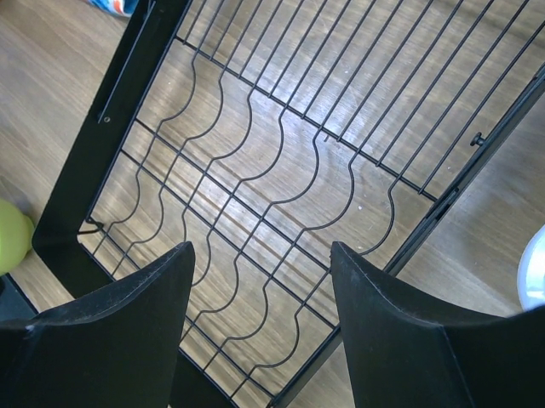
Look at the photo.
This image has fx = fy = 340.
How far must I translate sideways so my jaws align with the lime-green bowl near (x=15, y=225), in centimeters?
31.6 cm to the left

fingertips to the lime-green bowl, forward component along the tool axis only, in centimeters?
about 16.8 cm

